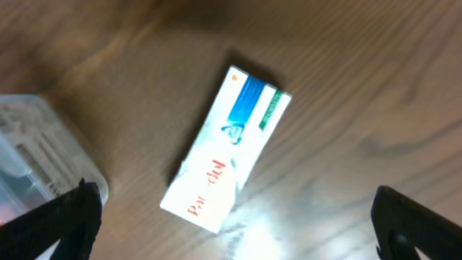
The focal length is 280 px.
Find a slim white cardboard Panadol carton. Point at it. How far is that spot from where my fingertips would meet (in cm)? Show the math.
Where the fingertips would meet: pixel (235, 207), depth ≈ 9.5 cm
Slim white cardboard Panadol carton: pixel (250, 103), depth ≈ 20.0 cm
Forward = object depth - fingertip depth = 20.0 - 9.5 = 10.5 cm
Right of the fingertips ≈ 1.1 cm
Down from the fingertips ≈ -3.7 cm
Total distance = √(forward² + right² + down²) = √(10.5² + 1.1² + (-3.7)²) = 11.2 cm
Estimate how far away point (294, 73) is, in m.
0.226
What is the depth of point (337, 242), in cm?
24.0
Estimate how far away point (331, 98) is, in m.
0.228
